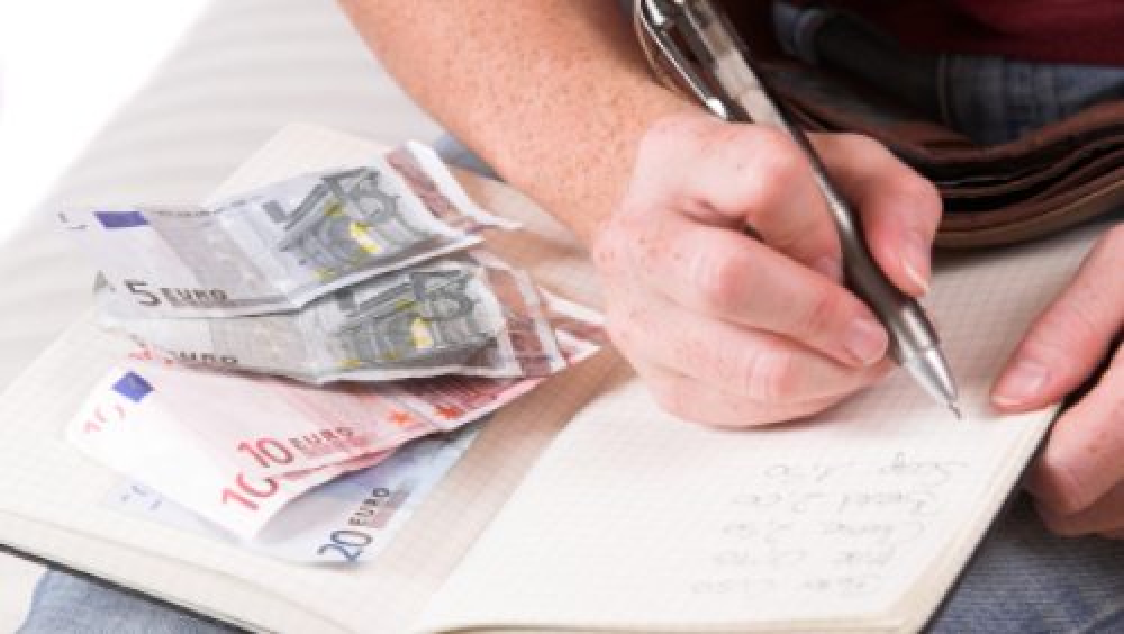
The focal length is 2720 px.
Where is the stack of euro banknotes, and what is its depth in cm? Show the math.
Pixel: (309, 351)
Opposite edges: (75, 419), (596, 315)
Span in pixels = √((596 − 75)² + (419 − 315)²) = 531 px
Physical span ≈ 12.5 cm
Distance from the camera = focal length × physical span / span in pixels = 2720 × 12.5 / 531 = 64.0 cm
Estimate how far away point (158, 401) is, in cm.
62.8
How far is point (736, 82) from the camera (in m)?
0.614
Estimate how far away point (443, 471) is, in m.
0.623
